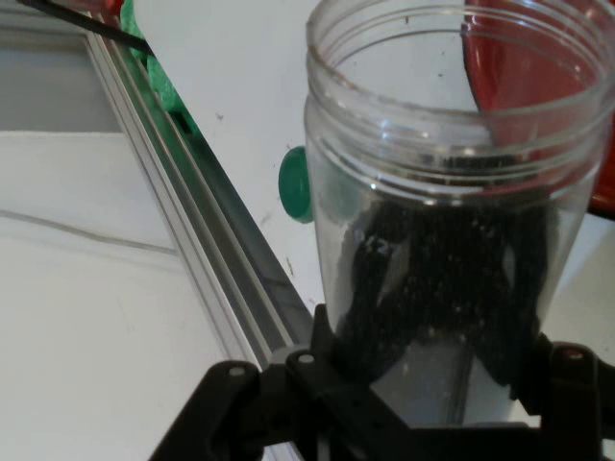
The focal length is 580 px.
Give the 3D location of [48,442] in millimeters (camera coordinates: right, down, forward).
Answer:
(-233, 190, 527)

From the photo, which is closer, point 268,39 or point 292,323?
point 268,39

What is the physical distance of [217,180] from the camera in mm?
790

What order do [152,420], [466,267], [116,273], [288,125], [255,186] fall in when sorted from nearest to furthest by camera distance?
[466,267]
[288,125]
[255,186]
[152,420]
[116,273]

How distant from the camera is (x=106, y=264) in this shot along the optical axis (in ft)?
2.27

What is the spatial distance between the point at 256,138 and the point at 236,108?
0.153ft

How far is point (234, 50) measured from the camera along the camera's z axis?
21.00 inches

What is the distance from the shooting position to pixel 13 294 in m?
0.62

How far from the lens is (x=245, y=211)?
0.77 meters

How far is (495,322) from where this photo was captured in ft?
0.43

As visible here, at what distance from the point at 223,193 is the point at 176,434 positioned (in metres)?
0.67

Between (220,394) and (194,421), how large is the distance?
0.01 metres

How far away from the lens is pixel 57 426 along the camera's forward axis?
21.23 inches

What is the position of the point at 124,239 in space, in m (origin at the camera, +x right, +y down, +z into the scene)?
(-0.229, 0.011, 0.728)

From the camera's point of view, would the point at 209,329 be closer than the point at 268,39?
No

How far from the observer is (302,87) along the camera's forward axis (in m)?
0.45

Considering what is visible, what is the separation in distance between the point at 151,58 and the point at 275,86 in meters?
0.45

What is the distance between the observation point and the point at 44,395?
1.827ft

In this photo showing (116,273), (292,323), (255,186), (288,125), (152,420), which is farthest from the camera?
(116,273)

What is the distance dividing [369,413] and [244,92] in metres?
0.45

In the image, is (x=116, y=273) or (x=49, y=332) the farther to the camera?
(x=116, y=273)

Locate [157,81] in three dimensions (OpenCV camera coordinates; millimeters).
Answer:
(-220, -220, 854)

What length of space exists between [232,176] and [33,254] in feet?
0.90
